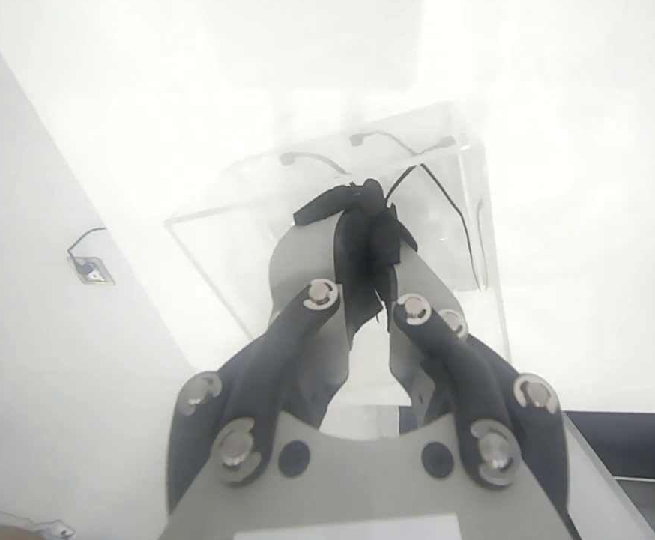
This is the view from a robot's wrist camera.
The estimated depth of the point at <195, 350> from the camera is 22.7 cm.
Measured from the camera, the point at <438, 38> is 9.2 cm away.
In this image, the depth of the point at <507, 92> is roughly 9.8 cm.
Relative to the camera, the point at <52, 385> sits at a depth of 184.3 cm.
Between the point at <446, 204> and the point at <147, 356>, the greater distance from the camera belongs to the point at <147, 356>.
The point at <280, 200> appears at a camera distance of 14.2 cm.
